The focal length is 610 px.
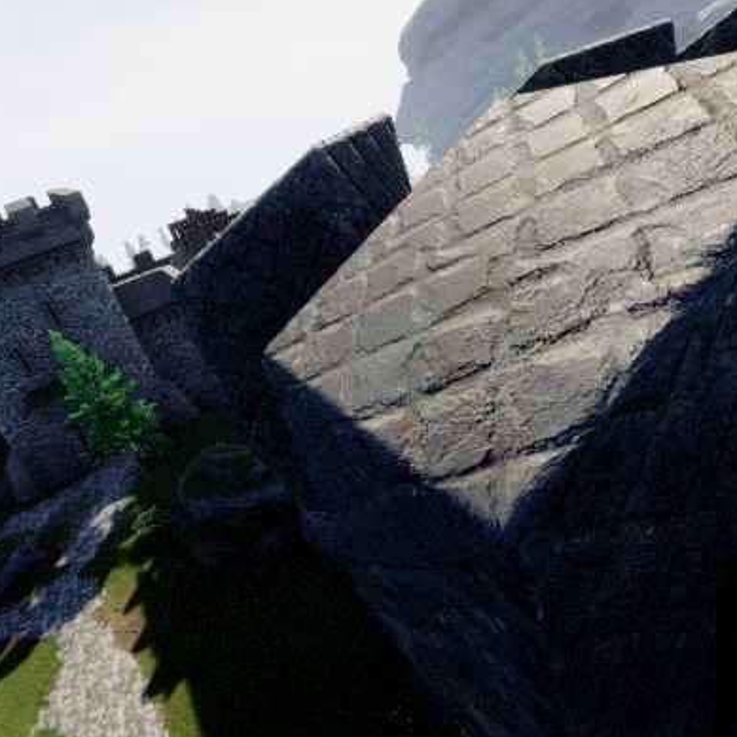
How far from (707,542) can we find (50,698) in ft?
98.2

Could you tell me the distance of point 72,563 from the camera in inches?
1297

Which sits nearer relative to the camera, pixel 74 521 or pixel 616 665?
pixel 616 665

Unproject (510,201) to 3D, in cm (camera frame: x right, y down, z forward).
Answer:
(40, -47, 166)

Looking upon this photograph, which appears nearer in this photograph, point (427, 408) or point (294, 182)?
point (427, 408)

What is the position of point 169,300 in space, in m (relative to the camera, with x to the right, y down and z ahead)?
(-14.45, -5.07, 45.69)

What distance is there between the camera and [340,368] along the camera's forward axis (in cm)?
167

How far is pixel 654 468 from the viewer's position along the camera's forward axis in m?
1.08

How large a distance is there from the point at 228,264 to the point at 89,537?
118 ft

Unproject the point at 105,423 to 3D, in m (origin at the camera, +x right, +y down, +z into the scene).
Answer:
(-14.59, 3.02, 35.17)

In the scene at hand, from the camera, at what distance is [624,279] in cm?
116

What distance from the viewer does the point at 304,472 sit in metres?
4.13

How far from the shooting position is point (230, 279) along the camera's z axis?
3.54 meters

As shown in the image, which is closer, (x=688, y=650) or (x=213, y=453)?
(x=688, y=650)

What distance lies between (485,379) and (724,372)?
0.45m

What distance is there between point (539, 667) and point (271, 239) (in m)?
2.70

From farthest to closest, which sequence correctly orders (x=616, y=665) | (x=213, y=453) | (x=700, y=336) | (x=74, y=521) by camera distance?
(x=74, y=521) > (x=213, y=453) > (x=616, y=665) > (x=700, y=336)

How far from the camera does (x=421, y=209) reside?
2027 millimetres

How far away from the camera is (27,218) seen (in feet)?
124

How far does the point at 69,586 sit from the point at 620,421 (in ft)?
117

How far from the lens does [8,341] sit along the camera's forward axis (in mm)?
39991

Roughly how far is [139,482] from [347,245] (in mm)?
39153

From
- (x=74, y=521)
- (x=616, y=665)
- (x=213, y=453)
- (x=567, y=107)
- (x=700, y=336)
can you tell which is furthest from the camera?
(x=74, y=521)
